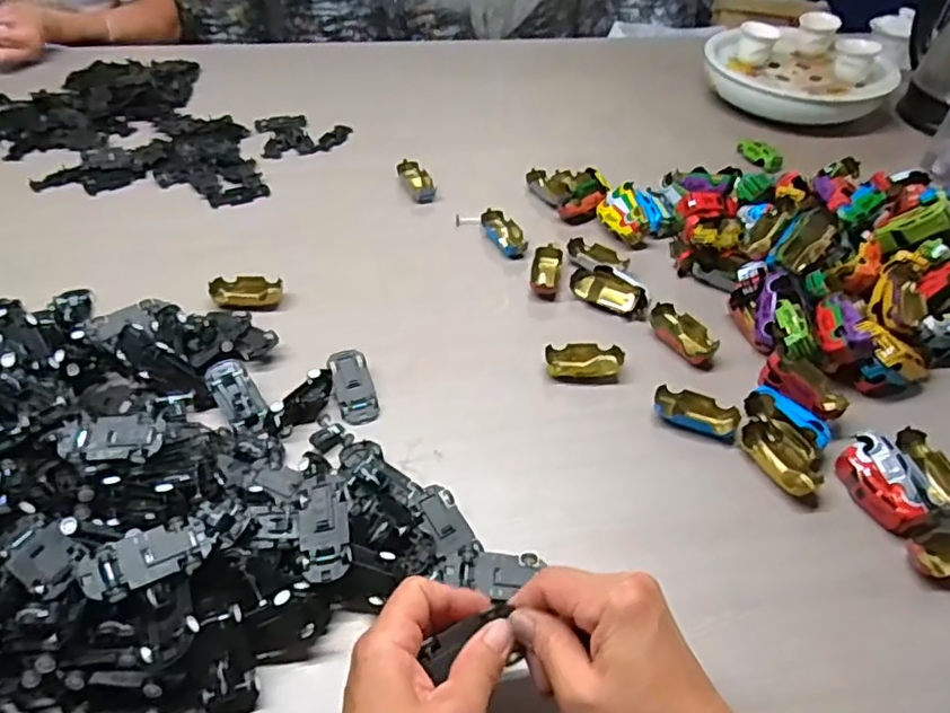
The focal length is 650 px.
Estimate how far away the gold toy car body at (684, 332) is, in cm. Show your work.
Edge pixels: (651, 309), (713, 361)
Physical span ≈ 7.1 cm
Apparent span = √((713 − 651)² + (361 − 309)²) = 81 px
Distance from the camera = focal length × physical span ÷ apparent span = 650 × 7.1 ÷ 81 = 57.0 cm
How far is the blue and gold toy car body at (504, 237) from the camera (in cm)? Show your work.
Edge pixels: (484, 211), (524, 255)
Physical span ≈ 6.2 cm
Apparent span = √((524 − 484)² + (255 − 211)²) = 59 px
Distance from the camera = focal length × physical span ÷ apparent span = 650 × 6.2 ÷ 59 = 68.3 cm
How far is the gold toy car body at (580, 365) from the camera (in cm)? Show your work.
Edge pixels: (545, 359), (624, 359)
Physical span ≈ 6.7 cm
Apparent span = 624 − 545 = 79 px
Distance from the camera = focal length × physical span ÷ apparent span = 650 × 6.7 ÷ 79 = 55.1 cm
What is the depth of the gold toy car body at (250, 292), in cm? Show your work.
Edge pixels: (208, 292), (283, 292)
Physical span ≈ 6.9 cm
Apparent span = 283 − 208 = 75 px
Distance from the camera = focal length × physical span ÷ apparent span = 650 × 6.9 ÷ 75 = 59.8 cm
